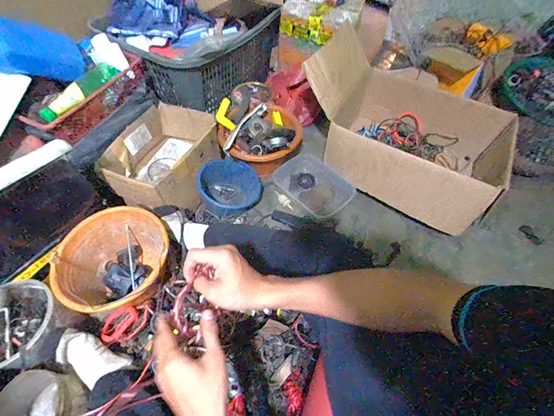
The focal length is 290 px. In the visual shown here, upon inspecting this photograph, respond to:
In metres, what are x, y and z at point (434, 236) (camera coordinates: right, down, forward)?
(0.484, 0.089, 0.882)

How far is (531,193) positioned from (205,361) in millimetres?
913

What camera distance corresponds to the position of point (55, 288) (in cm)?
61.9

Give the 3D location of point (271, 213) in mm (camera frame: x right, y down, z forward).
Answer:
(-18, 16, 912)

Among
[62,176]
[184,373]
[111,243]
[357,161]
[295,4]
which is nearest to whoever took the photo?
[184,373]

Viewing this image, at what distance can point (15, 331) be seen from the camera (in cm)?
58.7

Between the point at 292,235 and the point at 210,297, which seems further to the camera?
the point at 292,235

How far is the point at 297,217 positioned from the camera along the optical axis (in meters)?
0.90

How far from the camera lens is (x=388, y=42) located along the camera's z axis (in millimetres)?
1583

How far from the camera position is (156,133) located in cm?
90.2

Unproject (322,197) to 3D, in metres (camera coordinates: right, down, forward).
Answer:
(0.151, -0.033, 0.946)

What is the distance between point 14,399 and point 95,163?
543 millimetres

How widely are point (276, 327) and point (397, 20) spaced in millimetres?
1650

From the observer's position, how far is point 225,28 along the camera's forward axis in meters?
0.99

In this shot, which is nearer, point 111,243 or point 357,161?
point 111,243

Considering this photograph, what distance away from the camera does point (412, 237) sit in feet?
2.95

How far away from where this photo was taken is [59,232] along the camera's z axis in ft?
2.26

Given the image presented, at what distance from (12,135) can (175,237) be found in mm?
443

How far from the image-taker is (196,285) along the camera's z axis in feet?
1.26

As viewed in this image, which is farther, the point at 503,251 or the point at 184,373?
the point at 503,251

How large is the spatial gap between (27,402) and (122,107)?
741 mm

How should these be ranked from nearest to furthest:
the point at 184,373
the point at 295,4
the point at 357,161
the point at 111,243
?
the point at 184,373 → the point at 111,243 → the point at 357,161 → the point at 295,4

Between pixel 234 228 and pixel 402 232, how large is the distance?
51.6 centimetres
